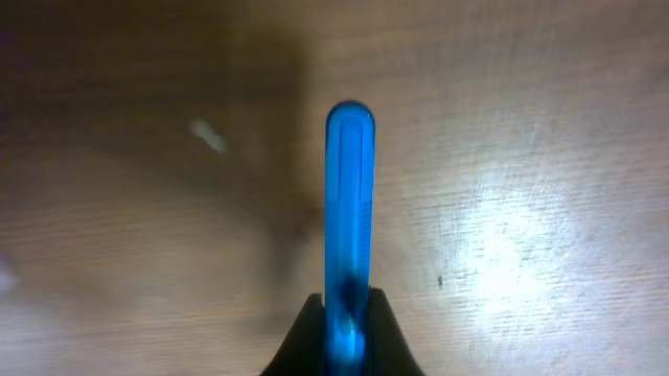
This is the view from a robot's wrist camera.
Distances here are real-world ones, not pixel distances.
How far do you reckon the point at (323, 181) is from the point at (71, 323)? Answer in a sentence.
A string stretched from the point at (323, 181) to the point at (71, 323) would measure 12.5 centimetres.
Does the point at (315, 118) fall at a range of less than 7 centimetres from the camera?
no
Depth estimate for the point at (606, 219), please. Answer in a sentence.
The z-distance from the camera to the point at (606, 219) is 11.7 centimetres.
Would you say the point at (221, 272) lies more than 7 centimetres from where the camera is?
yes
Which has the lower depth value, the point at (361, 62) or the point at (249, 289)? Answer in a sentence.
Comparing the point at (361, 62) with the point at (249, 289), the nearer to the camera is the point at (361, 62).
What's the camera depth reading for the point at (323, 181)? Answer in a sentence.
Looking through the camera, the point at (323, 181) is about 11.4 centimetres away.
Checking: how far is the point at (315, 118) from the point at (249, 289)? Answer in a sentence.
distance from the point at (315, 118) to the point at (249, 289) is roughly 7.2 centimetres
